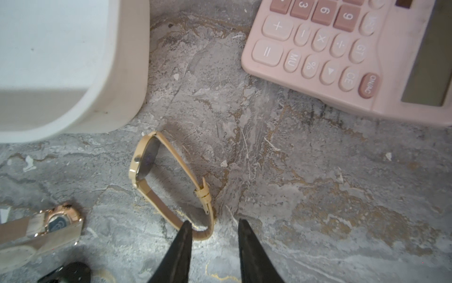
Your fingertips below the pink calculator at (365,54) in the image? yes
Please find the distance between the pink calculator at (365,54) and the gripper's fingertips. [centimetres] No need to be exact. 16 centimetres
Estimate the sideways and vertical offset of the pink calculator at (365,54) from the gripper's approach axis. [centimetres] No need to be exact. 11 centimetres to the right; 9 centimetres up
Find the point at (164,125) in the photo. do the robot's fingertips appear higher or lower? lower
